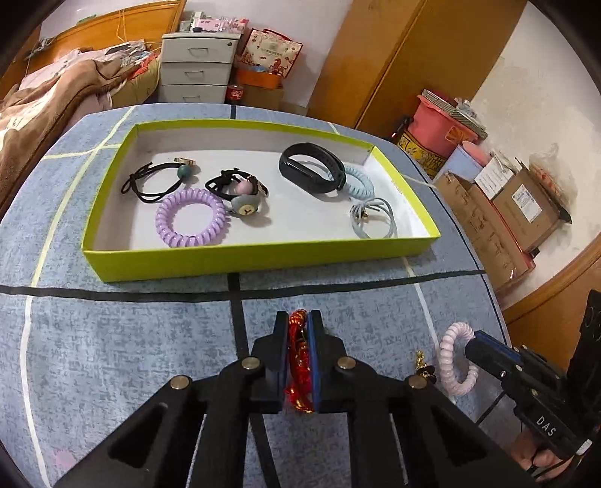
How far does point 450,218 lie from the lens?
0.960ft

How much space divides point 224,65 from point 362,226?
120.6cm

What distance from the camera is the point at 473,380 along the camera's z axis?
11.9 centimetres

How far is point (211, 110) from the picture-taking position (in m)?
0.252

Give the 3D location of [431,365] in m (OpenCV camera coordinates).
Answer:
(0.099, 0.079, 0.137)

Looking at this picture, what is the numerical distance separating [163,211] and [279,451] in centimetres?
16.7

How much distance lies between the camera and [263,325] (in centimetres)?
13.0

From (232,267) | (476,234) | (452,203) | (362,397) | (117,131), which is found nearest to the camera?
(362,397)

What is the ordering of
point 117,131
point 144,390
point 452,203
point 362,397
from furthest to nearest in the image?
1. point 452,203
2. point 117,131
3. point 144,390
4. point 362,397

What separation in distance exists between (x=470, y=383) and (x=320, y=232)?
17.3cm

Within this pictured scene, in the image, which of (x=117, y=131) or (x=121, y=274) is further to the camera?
(x=117, y=131)

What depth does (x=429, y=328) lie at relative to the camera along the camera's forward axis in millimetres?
169

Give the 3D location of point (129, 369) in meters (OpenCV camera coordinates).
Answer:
(-0.089, 0.059, 0.089)

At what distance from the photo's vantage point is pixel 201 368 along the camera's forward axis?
4.14 inches

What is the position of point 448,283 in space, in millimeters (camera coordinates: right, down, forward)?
(161, 27, 208)

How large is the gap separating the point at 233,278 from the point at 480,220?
2.302 ft

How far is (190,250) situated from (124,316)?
0.194 ft

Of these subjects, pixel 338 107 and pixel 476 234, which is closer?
pixel 476 234

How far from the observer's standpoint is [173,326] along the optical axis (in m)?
0.111

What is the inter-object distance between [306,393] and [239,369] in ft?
0.155

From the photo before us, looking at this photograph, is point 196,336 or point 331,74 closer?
point 196,336

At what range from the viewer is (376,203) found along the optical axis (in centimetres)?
20.4

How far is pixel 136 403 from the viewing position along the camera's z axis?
8.0 cm
